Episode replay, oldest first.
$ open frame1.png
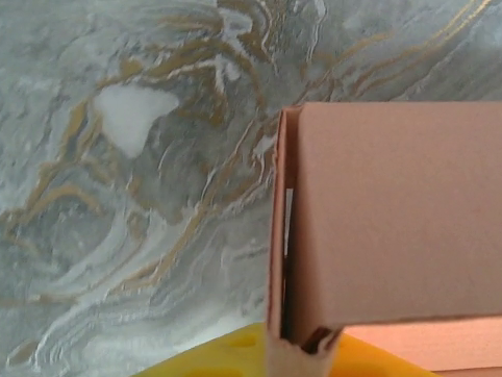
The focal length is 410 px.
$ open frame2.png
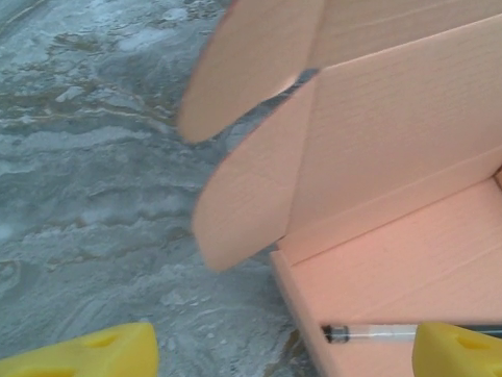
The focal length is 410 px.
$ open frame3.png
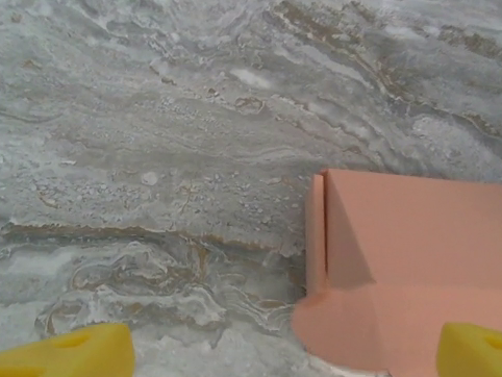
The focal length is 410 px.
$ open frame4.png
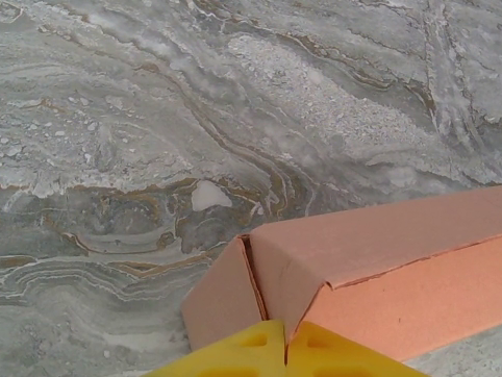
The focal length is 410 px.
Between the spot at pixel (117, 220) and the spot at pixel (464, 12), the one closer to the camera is the spot at pixel (117, 220).
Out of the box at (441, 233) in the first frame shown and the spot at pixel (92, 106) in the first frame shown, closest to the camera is the box at (441, 233) in the first frame shown.
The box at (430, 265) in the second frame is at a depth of 215 millimeters.
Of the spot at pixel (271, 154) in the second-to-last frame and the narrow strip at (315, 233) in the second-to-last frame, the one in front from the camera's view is the narrow strip at (315, 233) in the second-to-last frame.
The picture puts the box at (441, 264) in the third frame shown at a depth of 176 millimeters.
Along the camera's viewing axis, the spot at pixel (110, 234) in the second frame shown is 217 millimeters out.
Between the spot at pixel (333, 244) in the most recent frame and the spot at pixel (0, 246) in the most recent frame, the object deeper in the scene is the spot at pixel (0, 246) in the most recent frame.
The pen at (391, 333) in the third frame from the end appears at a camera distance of 197 millimeters.
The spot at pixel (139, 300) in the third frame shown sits 246 millimeters from the camera.
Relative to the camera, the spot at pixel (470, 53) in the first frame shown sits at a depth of 108 millimeters.
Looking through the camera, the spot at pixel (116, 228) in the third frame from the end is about 219 millimeters away.
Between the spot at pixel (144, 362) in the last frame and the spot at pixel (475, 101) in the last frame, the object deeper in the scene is the spot at pixel (475, 101) in the last frame.
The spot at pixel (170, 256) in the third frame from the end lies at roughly 213 millimeters from the camera.
